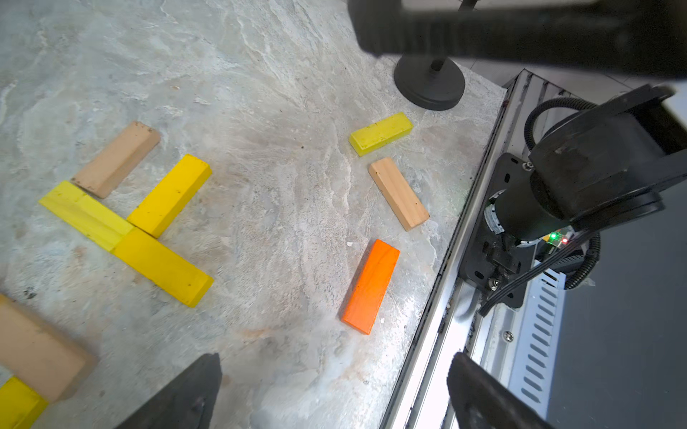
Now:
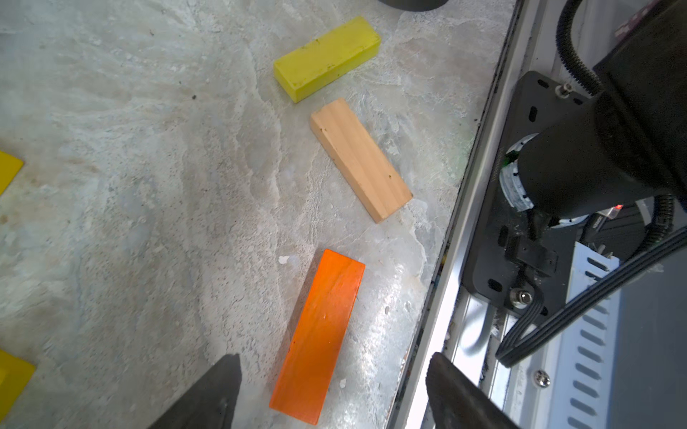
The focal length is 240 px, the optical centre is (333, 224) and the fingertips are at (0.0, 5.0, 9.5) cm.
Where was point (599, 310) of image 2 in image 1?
[549, 303]
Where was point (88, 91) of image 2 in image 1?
[246, 138]
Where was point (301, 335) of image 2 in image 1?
[362, 284]
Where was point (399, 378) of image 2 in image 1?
[417, 324]
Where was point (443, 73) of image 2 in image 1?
[450, 148]
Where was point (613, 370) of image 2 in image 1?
[558, 342]
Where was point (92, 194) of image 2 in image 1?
[246, 193]
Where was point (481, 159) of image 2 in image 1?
[474, 202]
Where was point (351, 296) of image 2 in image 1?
[391, 267]
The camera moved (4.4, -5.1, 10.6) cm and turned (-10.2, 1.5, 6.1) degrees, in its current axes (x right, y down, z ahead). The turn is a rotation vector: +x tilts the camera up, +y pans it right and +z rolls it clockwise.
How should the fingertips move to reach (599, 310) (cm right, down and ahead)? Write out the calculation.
In image 1: (549, 303)
Lens distortion: small
Corrected for the turn = (549, 303) rotated by (10.2, -1.5, -6.1) degrees = (536, 235)
Shift in y = 235 - 310 = -75 px
Pixels from centre = 235 - 224 = 11 px
Depth = (focal length * move down - pixels from centre * move ahead) / shift = (240 * (-5.1) - 11 * 10.6) / (-75) = (-1224 - 116.6) / (-75) = -1340.6 / (-75) = 17.9 cm
Right of the camera ≈ 19.9 cm
Down from the camera ≈ 6.0 cm
From the fingertips = (right, down, depth) - fingertips = (19.9, 6.0, 17.9) - (0.0, 5.0, 9.5) = (19.9, 1.0, 8.4) cm
Between the fingers? no
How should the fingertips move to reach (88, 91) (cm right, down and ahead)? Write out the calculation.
In image 1: (246, 138)
Lens distortion: small
Corrected for the turn = (246, 138) rotated by (10.2, -1.5, -6.1) degrees = (219, 96)
Shift in x = 219 - 88 = 131 px
Pixels from centre = 219 - 333 = -114 px
Depth = (focal length * move right - pixels from centre * move ahead) / shift = (240 * 4.4 - (-114) * 10.6) / 131 = (1056 - (-1208.4)) / 131 = 2264.4 / 131 = 17.3 cm
Right of the camera ≈ -17.6 cm
Down from the camera ≈ -9.1 cm
From the fingertips = (right, down, depth) - fingertips = (-17.6, -9.1, 17.3) - (0.0, 5.0, 9.5) = (-17.6, -14.1, 7.8) cm
Between the fingers? no
